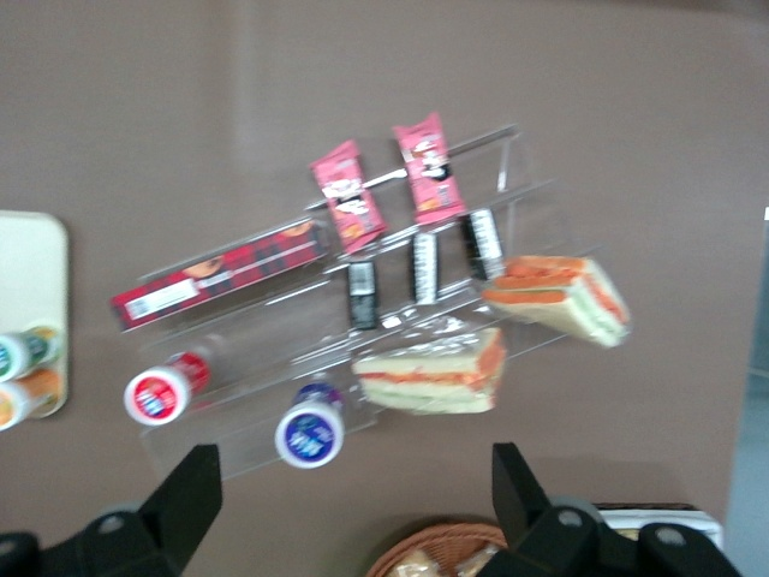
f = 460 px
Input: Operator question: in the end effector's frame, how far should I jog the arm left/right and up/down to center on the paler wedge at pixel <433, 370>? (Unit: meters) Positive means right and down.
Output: [0.05, 0.05]
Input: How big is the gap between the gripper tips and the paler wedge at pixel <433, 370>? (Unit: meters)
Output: 0.25
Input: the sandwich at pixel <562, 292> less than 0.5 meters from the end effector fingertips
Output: Yes
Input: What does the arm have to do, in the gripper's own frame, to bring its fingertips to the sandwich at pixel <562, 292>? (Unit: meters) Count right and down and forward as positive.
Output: [0.15, -0.02, 0.23]
